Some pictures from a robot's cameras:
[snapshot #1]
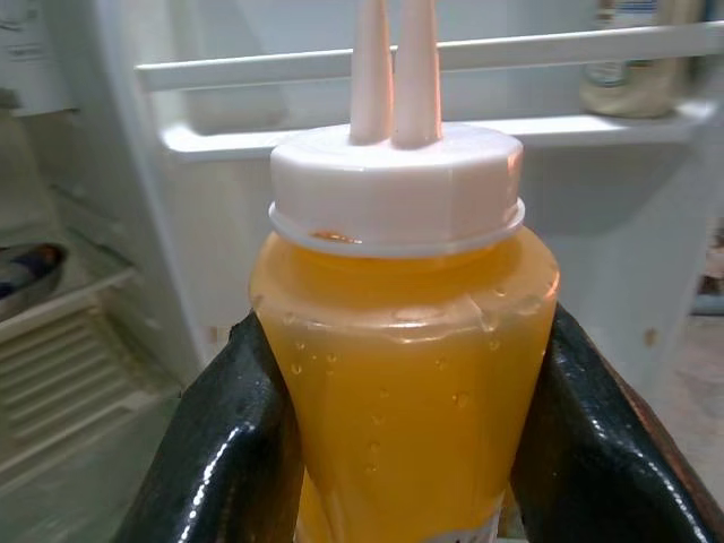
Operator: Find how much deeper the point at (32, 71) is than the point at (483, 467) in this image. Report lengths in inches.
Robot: Roughly 13.0 inches.
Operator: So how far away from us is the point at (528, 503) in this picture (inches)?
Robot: Roughly 2.8 inches.
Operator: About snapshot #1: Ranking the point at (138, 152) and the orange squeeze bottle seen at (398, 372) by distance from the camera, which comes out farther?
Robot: The point at (138, 152).
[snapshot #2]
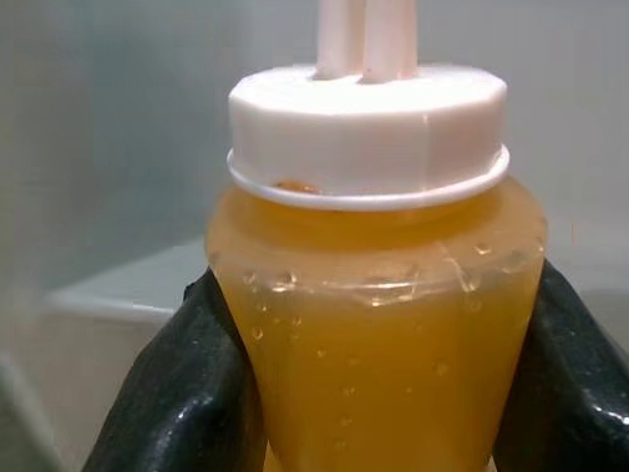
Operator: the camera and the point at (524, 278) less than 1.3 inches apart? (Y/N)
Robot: N.
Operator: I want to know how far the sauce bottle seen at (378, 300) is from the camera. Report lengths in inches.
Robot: Roughly 2.2 inches.
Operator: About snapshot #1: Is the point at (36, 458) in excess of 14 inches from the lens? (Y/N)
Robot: Y.
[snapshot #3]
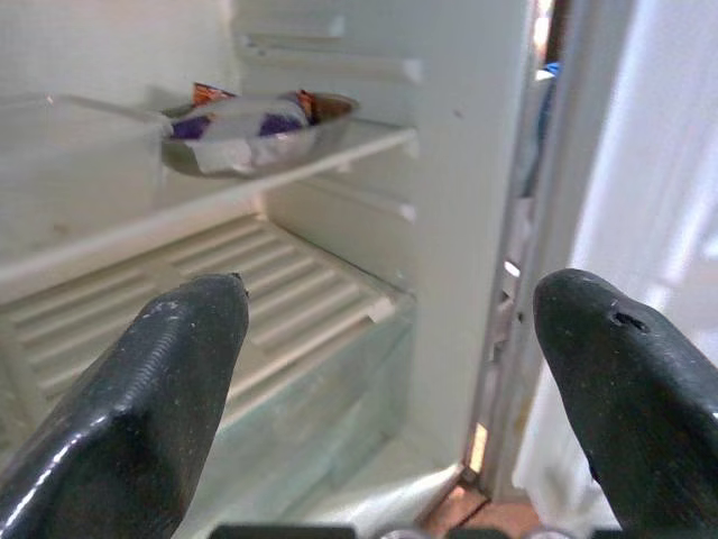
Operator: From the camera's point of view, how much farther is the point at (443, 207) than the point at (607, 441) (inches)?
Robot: Roughly 13.1 inches.
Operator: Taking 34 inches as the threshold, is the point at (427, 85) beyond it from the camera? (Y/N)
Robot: N.
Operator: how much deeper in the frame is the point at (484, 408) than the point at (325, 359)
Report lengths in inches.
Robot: Roughly 3.9 inches.
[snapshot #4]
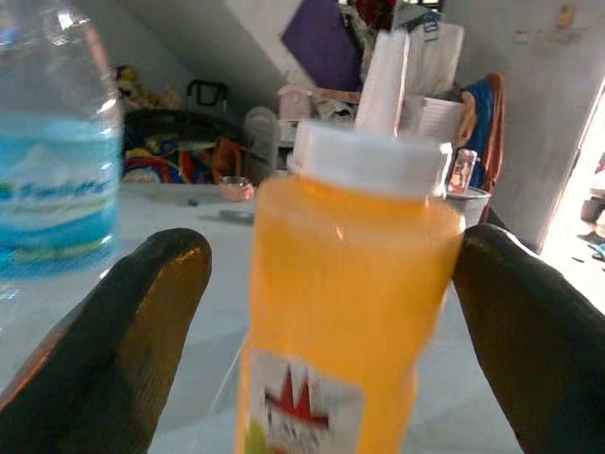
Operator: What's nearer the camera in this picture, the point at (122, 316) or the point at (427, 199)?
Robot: The point at (122, 316).
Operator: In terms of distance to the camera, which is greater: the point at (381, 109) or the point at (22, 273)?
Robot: The point at (22, 273).
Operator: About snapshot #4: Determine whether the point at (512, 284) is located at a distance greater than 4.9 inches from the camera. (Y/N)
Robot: N.
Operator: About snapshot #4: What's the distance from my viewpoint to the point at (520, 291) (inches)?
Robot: Roughly 2.8 inches.
